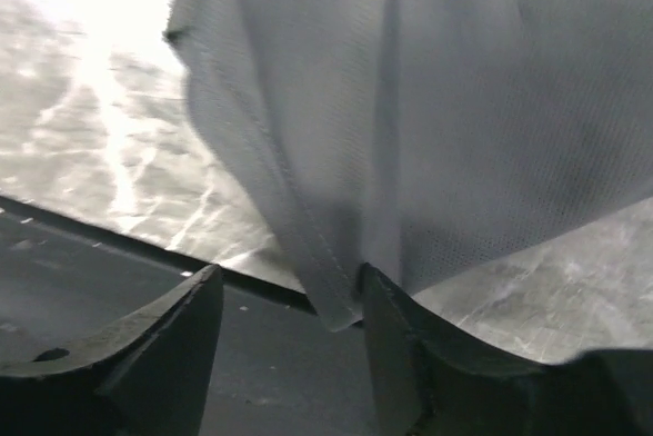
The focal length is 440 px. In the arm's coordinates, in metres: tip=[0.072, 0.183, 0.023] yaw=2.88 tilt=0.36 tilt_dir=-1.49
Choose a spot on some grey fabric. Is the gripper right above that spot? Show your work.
Grey fabric: pixel (422, 119)
Where the gripper would land: (294, 265)
Gap right in the image: about 0.039 m
Gap up in the image: about 0.053 m
Image right, in the arm's axes = (cos(yaw), sin(yaw)) = (cos(2.88), sin(2.88)) = (-0.966, 0.259)
Image up, in the arm's axes = (-sin(yaw), cos(yaw)) = (-0.259, -0.966)
Move = gap right * image right + gap up * image up = 0.039 * (-0.966, 0.259) + 0.053 * (-0.259, -0.966) = (-0.051, -0.041) m
Goal = tip + move = (0.072, 0.183) + (-0.051, -0.041) = (0.021, 0.142) m
Length of the move = sqrt((-0.051)^2 + (-0.041)^2) = 0.065 m
Lined up (within 0.02 m)? 0.065 >= 0.02, so no
